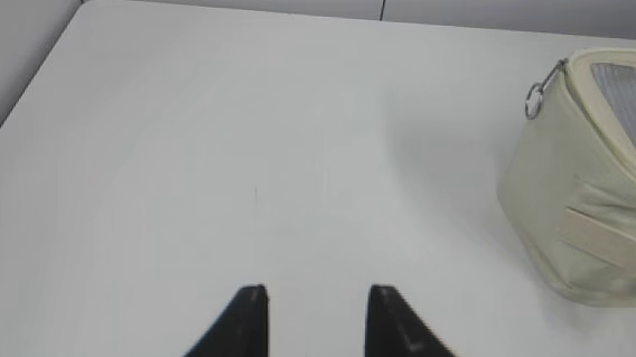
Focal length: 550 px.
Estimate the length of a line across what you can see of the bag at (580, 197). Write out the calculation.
Physical size ≈ 16.9 cm
Edge pixels: (580, 52), (580, 303)
Apparent size = 303 − 52 = 251 px
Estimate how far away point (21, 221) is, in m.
0.39
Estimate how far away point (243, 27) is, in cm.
59.4
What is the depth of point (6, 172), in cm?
41.8
